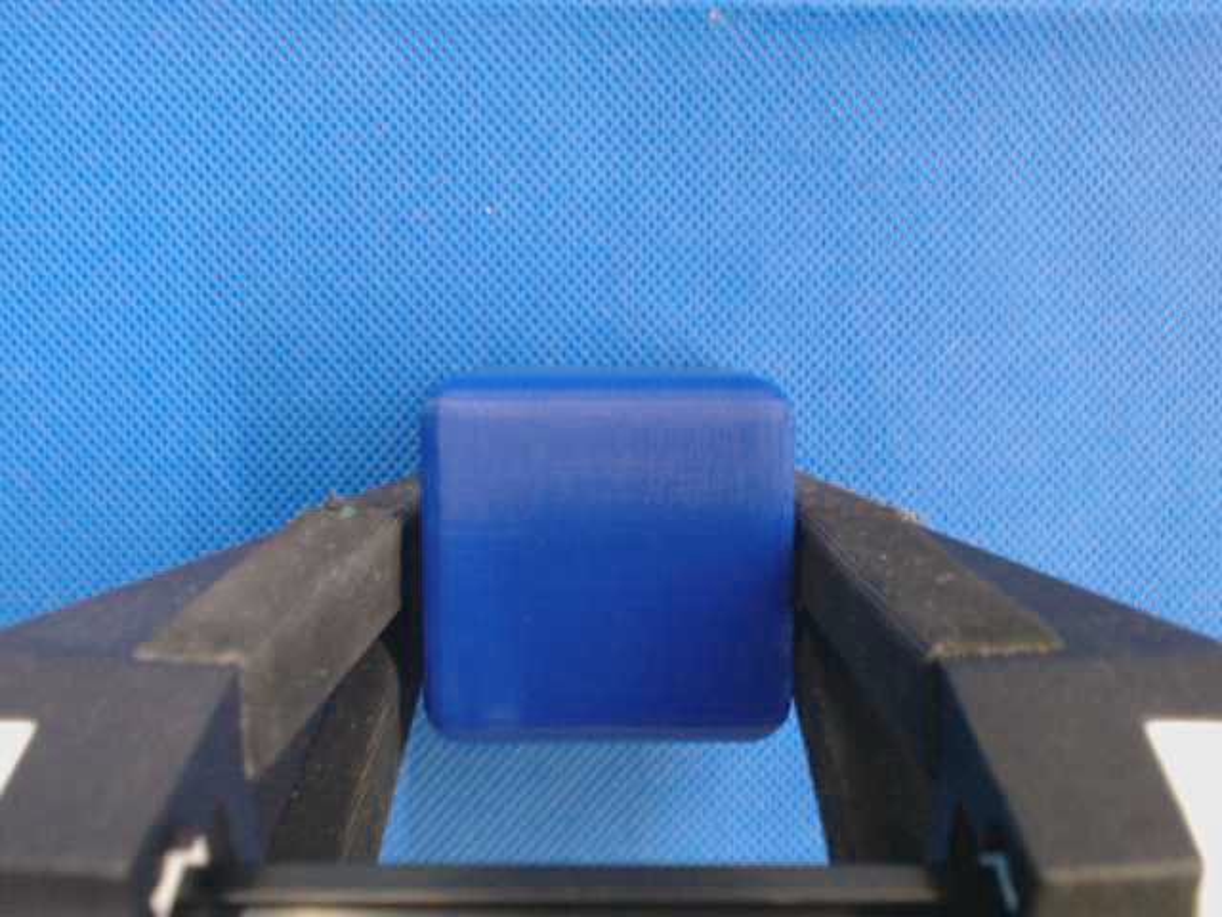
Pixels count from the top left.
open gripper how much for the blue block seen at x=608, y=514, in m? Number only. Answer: 0.038
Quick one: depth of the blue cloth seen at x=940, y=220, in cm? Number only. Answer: 14.0
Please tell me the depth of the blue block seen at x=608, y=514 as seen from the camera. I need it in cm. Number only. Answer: 12.7
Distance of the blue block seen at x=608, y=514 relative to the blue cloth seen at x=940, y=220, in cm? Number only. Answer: 5.2
